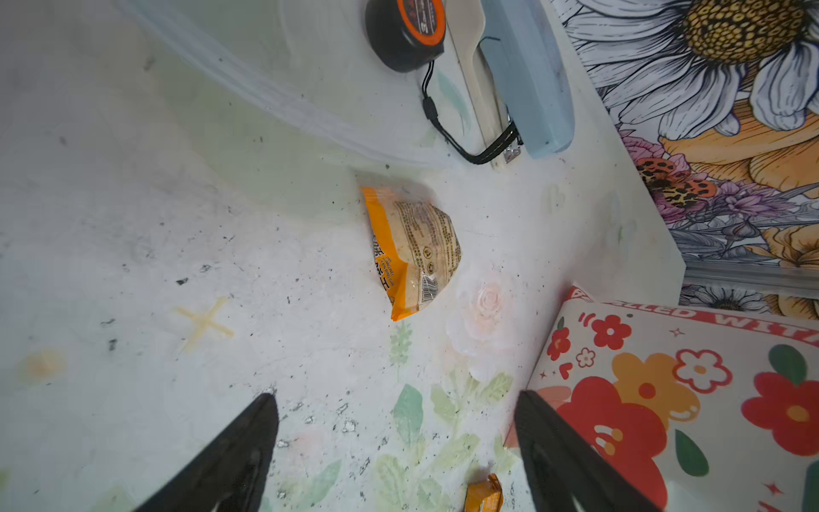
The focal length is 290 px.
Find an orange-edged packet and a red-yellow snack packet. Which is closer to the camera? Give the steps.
Orange-edged packet: at (484, 495), depth ≈ 28.1 cm
Red-yellow snack packet: at (416, 246), depth ≈ 20.6 cm
Comparison: 20.6 < 28.1
Closer: red-yellow snack packet
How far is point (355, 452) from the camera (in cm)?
22.3
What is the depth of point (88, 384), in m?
0.142
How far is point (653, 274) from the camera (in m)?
0.541
